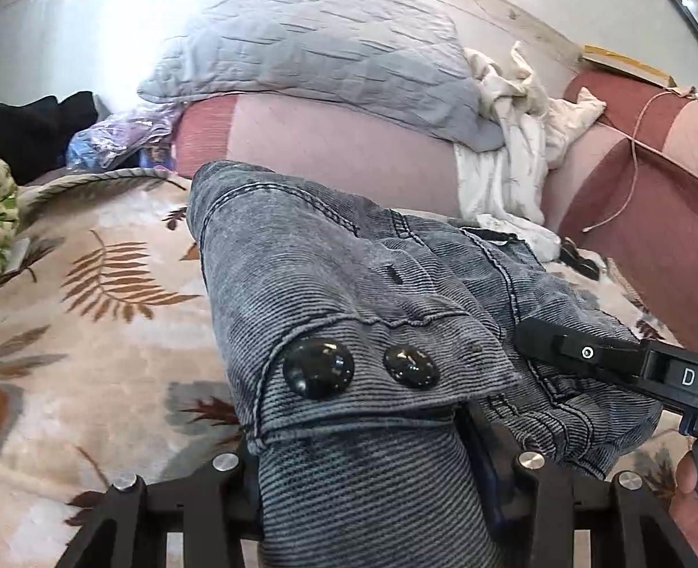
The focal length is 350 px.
1. i need the depth for point (293, 286)
Answer in cm.
About 8.7cm
2. Determine whether point (264, 96) is located at a distance greater than 30cm from the camera.
Yep
3. Guess how far point (638, 109) is from the lens. Answer in cm.
About 57.5cm
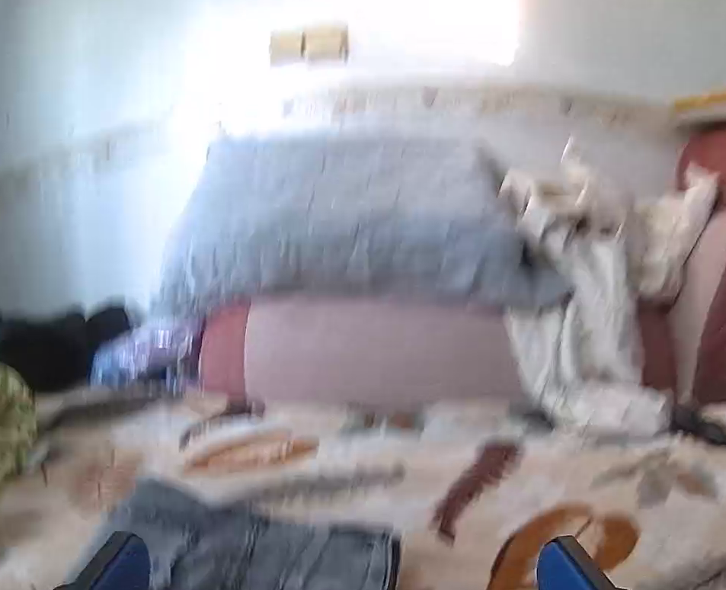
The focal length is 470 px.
4. i need the depth for point (471, 114)
Answer in cm.
About 91.6cm
5. Determine whether point (382, 519) is located at a distance greater than 26cm from the camera.
Yep
6. Guess how far point (71, 376) is from the lens. Answer in cm.
About 72.2cm
